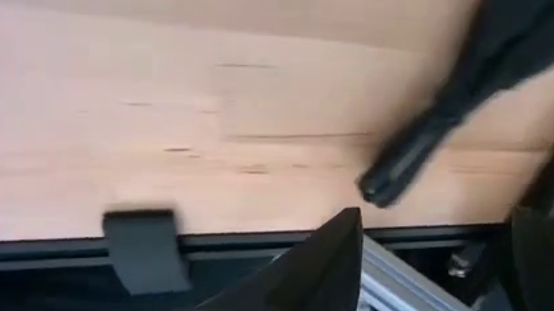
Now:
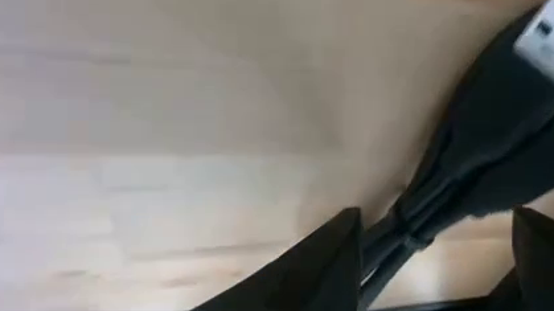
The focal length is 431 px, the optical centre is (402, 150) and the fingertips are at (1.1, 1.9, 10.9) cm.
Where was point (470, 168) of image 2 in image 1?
[499, 45]
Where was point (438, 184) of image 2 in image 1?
[472, 64]
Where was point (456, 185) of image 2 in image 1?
[486, 64]
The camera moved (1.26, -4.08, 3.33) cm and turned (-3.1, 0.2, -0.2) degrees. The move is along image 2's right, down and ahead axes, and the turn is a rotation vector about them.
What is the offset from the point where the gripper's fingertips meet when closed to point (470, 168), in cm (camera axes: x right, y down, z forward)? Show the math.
Same point in image 1: (499, 45)
Lens distortion: small
With the camera's turn undone = (499, 45) rotated by (3.1, -0.2, 0.2) degrees = (499, 20)
Disparity in y = 20 - 168 = -148 px
Pixels from centre = 20 - 150 = -130 px
Depth = (focal length · move down - pixels from centre · move ahead) / disparity = (431 · (-4.08) - (-130) · 3.33) / (-148) = (-1758.48 - (-432.9)) / (-148) = -1325.58 / (-148) = 9.0 cm
Right of the camera = (x - centre x) · depth / focal length = (470 - 402) · 9.0 / 431 = 1.4 cm
Down from the camera = (y - centre y) · depth / focal length = (168 - 150) · 9.0 / 431 = 0.4 cm
Offset = (right, down, depth) - fingertips = (1.4, 0.4, 9.0) - (1.1, 1.9, 10.9) = (0.3, -1.5, -1.9) cm
Would closing now pinch that exact spot? no
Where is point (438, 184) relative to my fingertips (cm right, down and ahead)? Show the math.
Same point in image 1: (472, 64)
Lens distortion: small
With the camera's turn undone = (472, 64) rotated by (3.1, -0.2, 0.2) degrees = (472, 40)
Disparity in y = 40 - 184 = -144 px
Pixels from centre = 40 - 150 = -110 px
Depth = (focal length · move down - pixels from centre · move ahead) / disparity = (431 · (-4.08) - (-110) · 3.33) / (-144) = (-1758.48 - (-366.3)) / (-144) = -1392.18 / (-144) = 9.7 cm
Right of the camera = (x - centre x) · depth / focal length = (438 - 402) · 9.7 / 431 = 0.8 cm
Down from the camera = (y - centre y) · depth / focal length = (184 - 150) · 9.7 / 431 = 0.8 cm
Offset = (right, down, depth) - fingertips = (0.8, 0.8, 9.7) - (1.1, 1.9, 10.9) = (-0.3, -1.1, -1.2) cm
Would closing now pinch that exact spot? maybe
